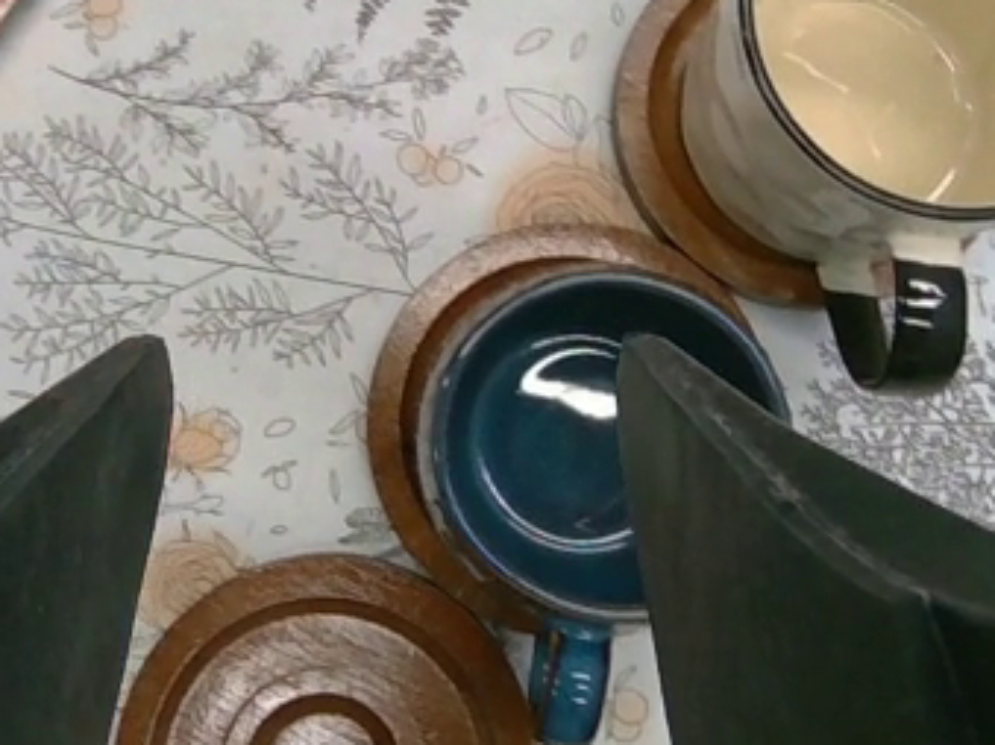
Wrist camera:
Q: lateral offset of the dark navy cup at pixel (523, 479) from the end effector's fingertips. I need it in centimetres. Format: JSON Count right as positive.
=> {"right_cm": 3.2}
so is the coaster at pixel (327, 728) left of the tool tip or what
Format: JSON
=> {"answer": true}
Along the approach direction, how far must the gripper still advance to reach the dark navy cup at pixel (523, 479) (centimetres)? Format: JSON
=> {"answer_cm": 5.9}
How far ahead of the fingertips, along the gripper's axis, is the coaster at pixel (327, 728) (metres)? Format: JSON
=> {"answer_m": 0.008}
